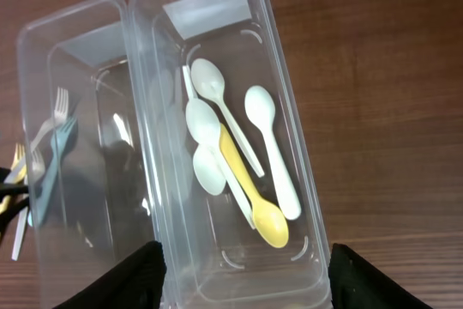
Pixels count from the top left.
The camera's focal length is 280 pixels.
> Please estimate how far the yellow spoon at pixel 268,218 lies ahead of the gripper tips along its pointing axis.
17.1 cm
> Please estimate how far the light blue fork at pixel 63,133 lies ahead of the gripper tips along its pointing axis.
28.8 cm
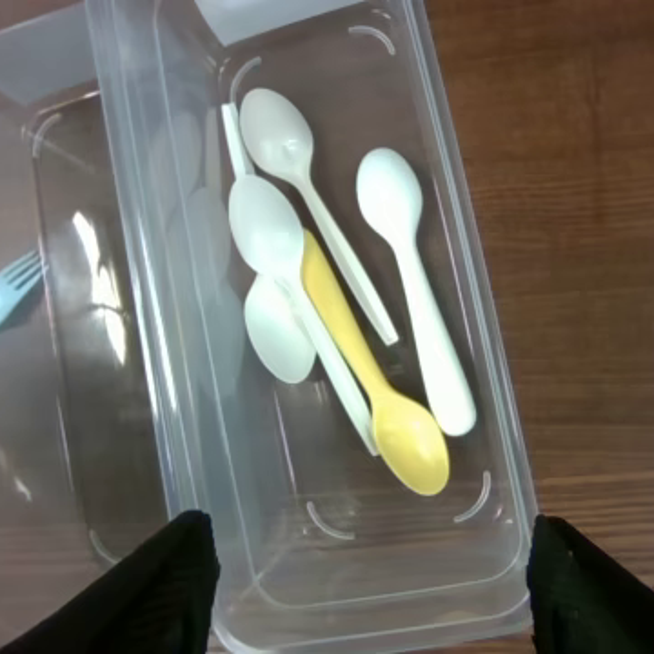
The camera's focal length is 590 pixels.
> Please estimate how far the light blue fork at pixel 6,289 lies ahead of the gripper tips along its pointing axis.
26.9 cm
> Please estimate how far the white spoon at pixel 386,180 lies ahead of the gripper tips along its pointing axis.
23.9 cm
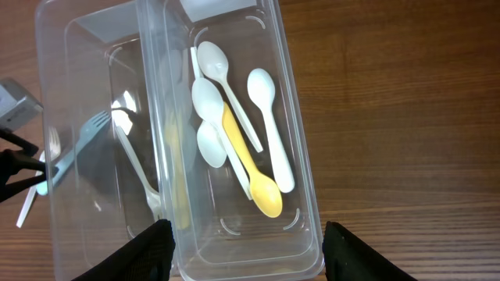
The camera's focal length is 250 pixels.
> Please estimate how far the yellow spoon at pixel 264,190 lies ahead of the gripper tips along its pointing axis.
17.4 cm
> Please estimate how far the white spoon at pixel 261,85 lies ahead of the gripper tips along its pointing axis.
23.8 cm
